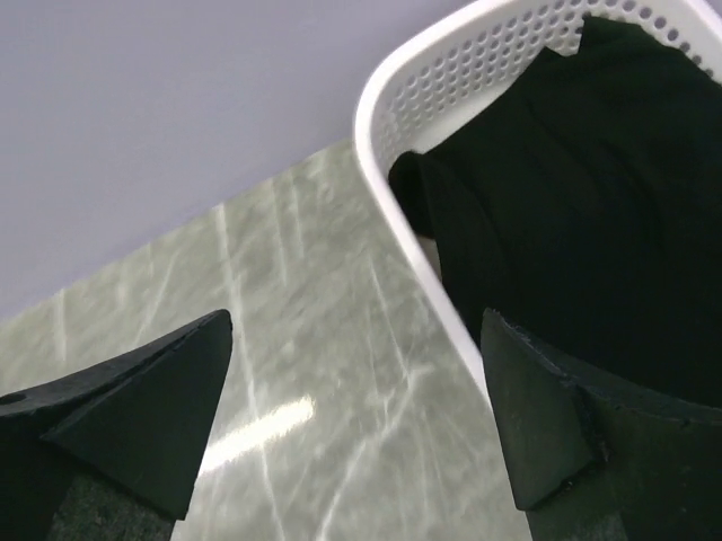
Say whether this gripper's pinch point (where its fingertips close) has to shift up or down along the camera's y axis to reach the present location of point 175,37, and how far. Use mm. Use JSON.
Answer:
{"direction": "up", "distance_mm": 134}

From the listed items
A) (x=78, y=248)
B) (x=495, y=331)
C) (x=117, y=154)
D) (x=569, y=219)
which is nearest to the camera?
(x=495, y=331)

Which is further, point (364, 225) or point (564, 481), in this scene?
point (364, 225)

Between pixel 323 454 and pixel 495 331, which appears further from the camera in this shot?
pixel 323 454

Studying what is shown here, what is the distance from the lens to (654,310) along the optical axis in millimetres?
298

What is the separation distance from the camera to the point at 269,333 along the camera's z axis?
0.34 metres

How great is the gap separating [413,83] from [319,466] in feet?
0.92

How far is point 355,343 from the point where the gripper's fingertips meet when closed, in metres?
0.19

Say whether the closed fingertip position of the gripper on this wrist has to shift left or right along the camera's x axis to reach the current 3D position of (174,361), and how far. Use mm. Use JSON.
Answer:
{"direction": "left", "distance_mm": 42}

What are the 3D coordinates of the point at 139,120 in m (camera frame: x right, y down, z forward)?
(-0.133, -0.086, 0.254)

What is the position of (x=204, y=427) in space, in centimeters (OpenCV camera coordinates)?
(-4.7, 4.5, 12.5)

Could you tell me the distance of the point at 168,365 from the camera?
0.337 ft

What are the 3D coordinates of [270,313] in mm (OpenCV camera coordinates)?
(-77, 35, 346)

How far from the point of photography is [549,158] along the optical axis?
1.027 ft

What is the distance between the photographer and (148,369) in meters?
0.10

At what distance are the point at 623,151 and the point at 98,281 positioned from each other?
41.4cm

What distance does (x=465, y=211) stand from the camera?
0.29 m

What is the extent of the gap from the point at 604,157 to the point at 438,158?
117mm

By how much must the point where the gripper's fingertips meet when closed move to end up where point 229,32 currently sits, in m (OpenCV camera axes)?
(-0.068, -0.143, 0.082)

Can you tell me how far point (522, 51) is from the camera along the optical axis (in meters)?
0.33

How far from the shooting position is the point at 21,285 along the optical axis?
13.37 inches

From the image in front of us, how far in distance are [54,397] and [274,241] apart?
28.3 cm

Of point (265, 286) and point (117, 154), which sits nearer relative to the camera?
point (117, 154)

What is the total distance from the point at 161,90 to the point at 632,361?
335 mm

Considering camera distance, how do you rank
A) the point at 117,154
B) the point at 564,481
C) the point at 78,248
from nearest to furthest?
1. the point at 564,481
2. the point at 117,154
3. the point at 78,248

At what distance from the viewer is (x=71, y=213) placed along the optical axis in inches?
11.65

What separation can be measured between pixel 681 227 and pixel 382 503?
0.932ft
